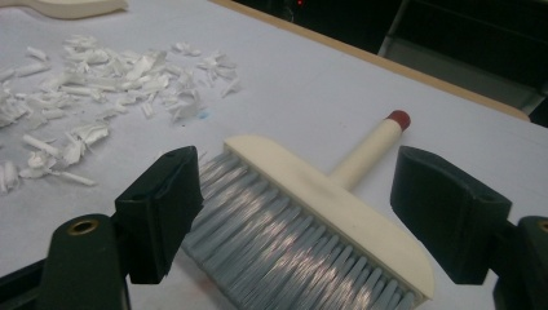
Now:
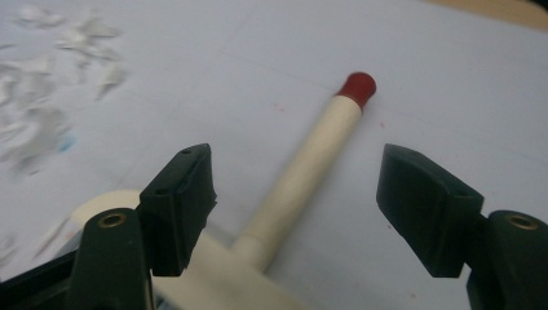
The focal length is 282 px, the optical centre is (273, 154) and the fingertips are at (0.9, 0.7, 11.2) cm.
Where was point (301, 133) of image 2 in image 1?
[359, 141]
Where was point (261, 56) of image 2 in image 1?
[330, 94]
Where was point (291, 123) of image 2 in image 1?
[351, 134]
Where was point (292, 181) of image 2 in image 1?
[351, 165]
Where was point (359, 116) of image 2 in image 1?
[399, 137]
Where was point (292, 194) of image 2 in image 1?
[350, 172]
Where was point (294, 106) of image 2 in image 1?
[353, 125]
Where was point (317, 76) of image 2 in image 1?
[368, 112]
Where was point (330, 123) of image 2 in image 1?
[381, 133]
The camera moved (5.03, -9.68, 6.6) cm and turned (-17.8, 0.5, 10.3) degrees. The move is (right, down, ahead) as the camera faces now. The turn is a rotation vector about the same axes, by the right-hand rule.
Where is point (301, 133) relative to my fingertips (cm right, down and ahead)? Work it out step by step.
In image 1: (359, 141)
Lens distortion: small
Without the rotation = (359, 141) rotated by (17.8, -0.5, -10.3) degrees = (350, 33)
Parallax in y = 33 − 133 = -100 px
Pixels from centre = 33 − 154 = -121 px
Depth = (focal length × move down − pixels from centre × move ahead) ÷ parallax = (282 × (-9.68) − (-121) × 6.6) ÷ (-100) = (-2729.76 − (-798.6)) ÷ (-100) = -1931.16 ÷ (-100) = 19.3 cm
Right of the camera = (x − centre x) × depth ÷ focal length = (301 − 273) × 19.3 ÷ 282 = 1.9 cm
Down from the camera = (y − centre y) × depth ÷ focal length = (133 − 154) × 19.3 ÷ 282 = -1.4 cm
From the fingertips = (right, down, depth) − fingertips = (1.9, -1.4, 19.3) − (0.9, 0.7, 11.2) = (1.0, -2.1, 8.1) cm
Would closing now pinch that exact spot? no
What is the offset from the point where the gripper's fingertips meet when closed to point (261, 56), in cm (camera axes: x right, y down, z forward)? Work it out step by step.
In image 1: (330, 94)
Lens distortion: small
Without the rotation = (330, 94) rotated by (17.8, -0.5, -10.3) degrees = (313, -18)
Parallax in y = -18 − 56 = -74 px
Pixels from centre = -18 − 154 = -172 px
Depth = (focal length × move down − pixels from centre × move ahead) ÷ parallax = (282 × (-9.68) − (-172) × 6.6) ÷ (-74) = (-2729.76 − (-1135.2)) ÷ (-74) = -1594.56 ÷ (-74) = 21.5 cm
Right of the camera = (x − centre x) × depth ÷ focal length = (261 − 273) × 21.5 ÷ 282 = -0.9 cm
Down from the camera = (y − centre y) × depth ÷ focal length = (56 − 154) × 21.5 ÷ 282 = -7.5 cm
From the fingertips = (right, down, depth) − fingertips = (-0.9, -7.5, 21.5) − (0.9, 0.7, 11.2) = (-1.8, -8.2, 10.3) cm
Would closing now pinch that exact spot? no
